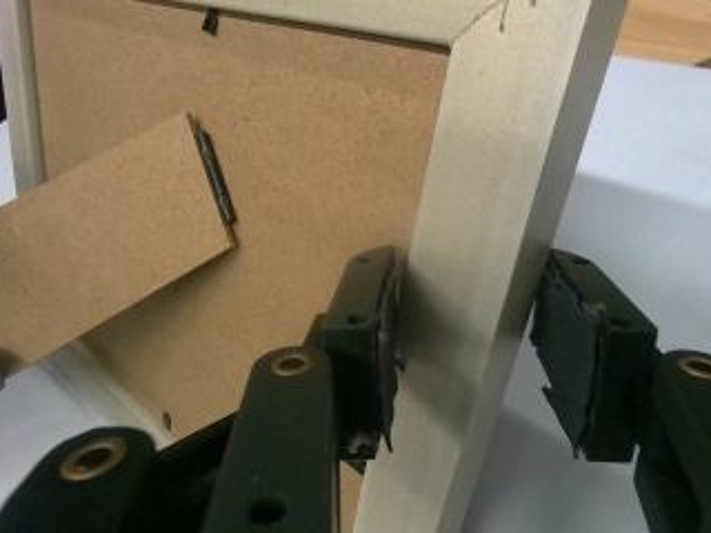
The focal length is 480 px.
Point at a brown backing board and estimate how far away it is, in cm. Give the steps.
Location: (74, 249)
Edges: (45, 186), (113, 313)
Apparent span = sqrt((113 - 45)**2 + (313 - 186)**2) = 144 px
Real span ~ 5.2 cm
Distance = focal length * real span / apparent span = 480 * 5.2 / 144 = 17.3 cm
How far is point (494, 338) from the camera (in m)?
0.09
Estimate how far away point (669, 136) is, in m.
0.23
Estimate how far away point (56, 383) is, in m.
0.26
